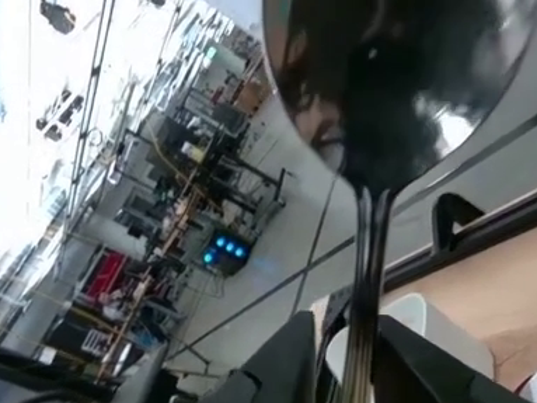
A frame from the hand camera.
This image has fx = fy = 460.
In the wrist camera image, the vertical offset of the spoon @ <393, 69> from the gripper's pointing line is 2 inches up.
